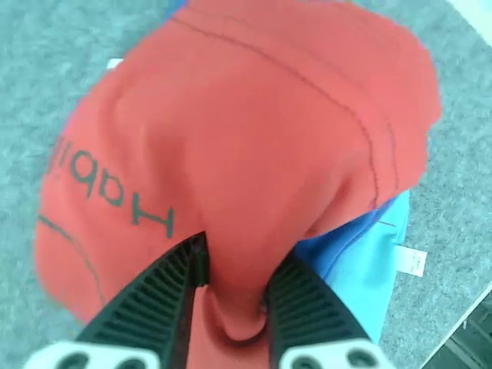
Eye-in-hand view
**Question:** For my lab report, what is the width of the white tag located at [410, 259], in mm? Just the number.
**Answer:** 16

